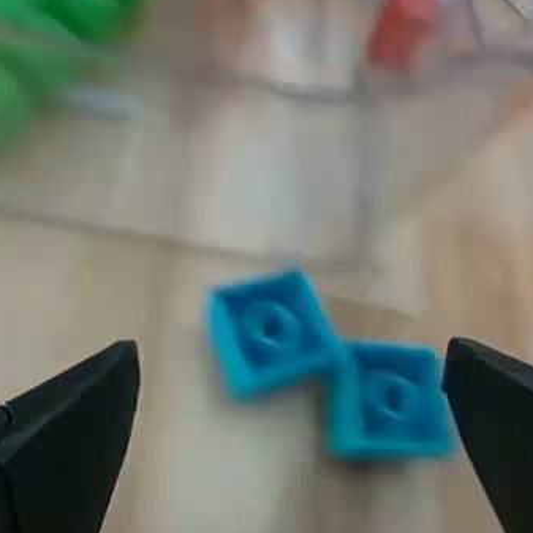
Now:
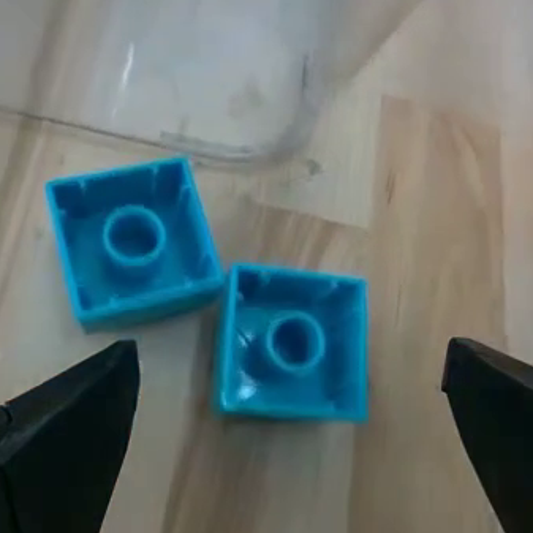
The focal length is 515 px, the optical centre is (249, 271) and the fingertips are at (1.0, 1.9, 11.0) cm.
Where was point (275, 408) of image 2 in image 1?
[380, 445]
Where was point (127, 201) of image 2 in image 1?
[265, 300]
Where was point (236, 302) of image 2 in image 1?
[349, 368]
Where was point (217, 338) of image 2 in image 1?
[331, 398]
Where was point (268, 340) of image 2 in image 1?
[375, 396]
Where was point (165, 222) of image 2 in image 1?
[293, 314]
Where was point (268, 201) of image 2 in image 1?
[349, 297]
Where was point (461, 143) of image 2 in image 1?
[480, 253]
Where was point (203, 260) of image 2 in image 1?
[316, 340]
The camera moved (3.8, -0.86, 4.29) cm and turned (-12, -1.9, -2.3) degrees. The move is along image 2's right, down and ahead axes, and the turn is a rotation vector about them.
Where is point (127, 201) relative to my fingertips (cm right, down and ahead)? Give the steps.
Match in image 1: (265, 300)
Lens distortion: small
With the camera's turn undone = (265, 300) rotated by (12, 1.9, 2.3) degrees = (283, 192)
Parallax in x = 283 - 127 = 156 px
Pixels from centre = 283 - 249 = 34 px
Depth = (focal length * move right - pixels from centre * move ahead) / parallax = (515 * 3.8 - 34 * 4.29) / 156 = (1957 - 145.86) / 156 = 1811.14 / 156 = 11.6 cm
Right of the camera = (x - centre x) * depth / focal length = (127 - 249) * 11.6 / 515 = -2.7 cm
Down from the camera = (y - centre y) * depth / focal length = (201 - 271) * 11.6 / 515 = -1.6 cm
From the fingertips = (right, down, depth) - fingertips = (-2.7, -1.6, 11.6) - (1.0, 1.9, 11.0) = (-3.7, -3.5, 0.6) cm
Between the fingers? no
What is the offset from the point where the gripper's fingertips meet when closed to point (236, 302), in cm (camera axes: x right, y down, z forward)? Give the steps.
Match in image 1: (349, 368)
Lens distortion: small
With the camera's turn undone = (349, 368) rotated by (12, 1.9, 2.3) degrees = (363, 264)
Parallax in x = 363 - 236 = 127 px
Pixels from centre = 363 - 249 = 114 px
Depth = (focal length * move right - pixels from centre * move ahead) / parallax = (515 * 3.8 - 114 * 4.29) / 127 = (1957 - 489.06) / 127 = 1467.94 / 127 = 11.6 cm
Right of the camera = (x - centre x) * depth / focal length = (236 - 249) * 11.6 / 515 = -0.3 cm
Down from the camera = (y - centre y) * depth / focal length = (302 - 271) * 11.6 / 515 = 0.7 cm
From the fingertips = (right, down, depth) - fingertips = (-0.3, 0.7, 11.6) - (1.0, 1.9, 11.0) = (-1.3, -1.2, 0.6) cm
Between the fingers? maybe
